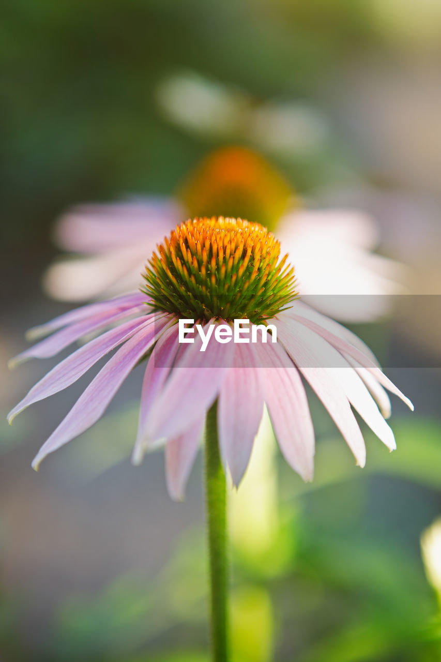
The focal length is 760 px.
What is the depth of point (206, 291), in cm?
16.3
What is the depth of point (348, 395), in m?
0.149
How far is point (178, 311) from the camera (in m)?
0.166
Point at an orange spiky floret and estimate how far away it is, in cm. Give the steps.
Pixel: (219, 272)
Edge pixels: (146, 269), (292, 274)
Apparent span = √((292 - 146)² + (274 - 269)²) = 146 px
Real span ≈ 3.3 cm
Distance = focal length · real span / apparent span = 760 · 3.3 / 146 = 17.2 cm
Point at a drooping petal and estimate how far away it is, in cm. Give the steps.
Pixel: (324, 389)
Edge pixels: (279, 319), (365, 459)
Apparent span = √((365 - 279)² + (459 - 319)²) = 164 px
Real span ≈ 3.3 cm
Distance = focal length · real span / apparent span = 760 · 3.3 / 164 = 15.3 cm
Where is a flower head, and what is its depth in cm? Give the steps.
Pixel: (221, 363)
Edge pixels: (19, 356), (410, 402)
Apparent span = √((410 - 19)² + (402 - 356)²) = 394 px
Real span ≈ 8.1 cm
Distance = focal length · real span / apparent span = 760 · 8.1 / 394 = 15.6 cm
